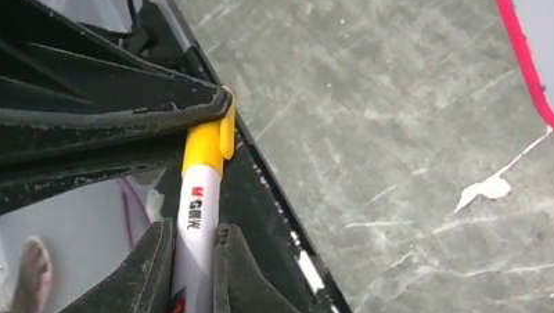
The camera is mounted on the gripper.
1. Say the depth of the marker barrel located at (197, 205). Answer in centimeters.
13.8cm
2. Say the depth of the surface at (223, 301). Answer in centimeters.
8.9cm
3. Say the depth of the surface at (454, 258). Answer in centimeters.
35.5cm
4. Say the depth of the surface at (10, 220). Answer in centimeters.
83.3cm
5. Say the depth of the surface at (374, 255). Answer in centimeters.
39.5cm
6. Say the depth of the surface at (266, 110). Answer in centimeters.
47.0cm
